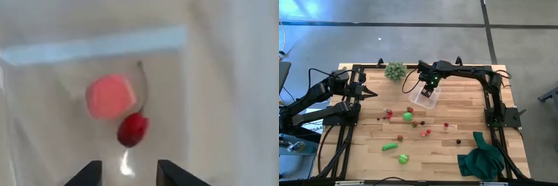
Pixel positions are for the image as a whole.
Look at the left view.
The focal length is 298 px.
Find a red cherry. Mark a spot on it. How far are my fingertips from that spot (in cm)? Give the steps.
Where the fingertips would meet: at (132, 173), depth ~ 10.9 cm
Red cherry: at (132, 129), depth ~ 18.5 cm
Ahead = object depth - fingertip depth = 18.5 - 10.9 = 7.6 cm
Right of the fingertips ~ 0.7 cm
Down from the fingertips ~ -1.5 cm
Straight-line distance = sqrt(ahead**2 + right**2 + down**2) = sqrt(7.6**2 + 0.7**2 + (-1.5)**2) = 7.8 cm
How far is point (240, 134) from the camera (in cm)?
18.8
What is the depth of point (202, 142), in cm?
19.1
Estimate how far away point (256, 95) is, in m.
0.183
